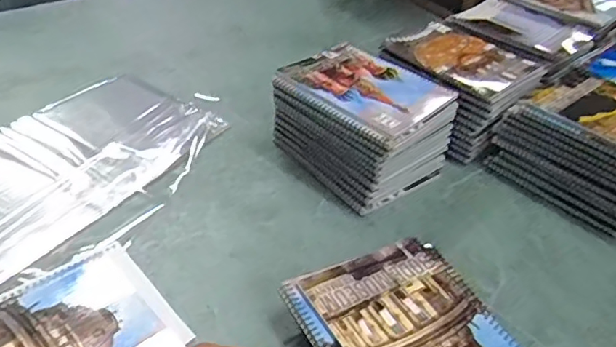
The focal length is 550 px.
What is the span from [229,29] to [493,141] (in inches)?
25.08

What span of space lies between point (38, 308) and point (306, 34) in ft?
2.956

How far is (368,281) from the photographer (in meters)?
0.561

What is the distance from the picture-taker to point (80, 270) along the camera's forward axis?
525 mm

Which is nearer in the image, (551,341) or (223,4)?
(551,341)

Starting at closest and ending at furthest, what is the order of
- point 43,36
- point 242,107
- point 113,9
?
1. point 242,107
2. point 43,36
3. point 113,9

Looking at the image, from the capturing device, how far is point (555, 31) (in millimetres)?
938

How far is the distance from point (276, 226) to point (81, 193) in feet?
0.822

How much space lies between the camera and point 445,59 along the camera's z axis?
80.9 cm

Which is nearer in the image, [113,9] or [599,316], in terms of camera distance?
[599,316]

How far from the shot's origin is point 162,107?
85.5 centimetres

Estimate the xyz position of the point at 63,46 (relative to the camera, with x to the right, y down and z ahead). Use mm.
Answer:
(-447, -233, 1008)

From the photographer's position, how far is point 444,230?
697 mm

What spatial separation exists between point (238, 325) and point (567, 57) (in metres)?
0.651

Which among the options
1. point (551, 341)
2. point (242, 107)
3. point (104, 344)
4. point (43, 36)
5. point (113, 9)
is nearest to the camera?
point (104, 344)

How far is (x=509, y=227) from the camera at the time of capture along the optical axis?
28.53 inches

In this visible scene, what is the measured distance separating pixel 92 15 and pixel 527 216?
0.920 m

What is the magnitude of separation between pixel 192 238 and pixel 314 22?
77.2cm

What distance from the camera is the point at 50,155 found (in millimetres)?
752

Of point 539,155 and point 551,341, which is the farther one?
point 539,155

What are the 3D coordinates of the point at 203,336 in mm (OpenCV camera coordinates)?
(-105, 163, 559)

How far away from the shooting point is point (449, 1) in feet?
4.171

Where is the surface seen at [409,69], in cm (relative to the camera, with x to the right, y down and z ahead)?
(14.3, -14.7, 77.7)
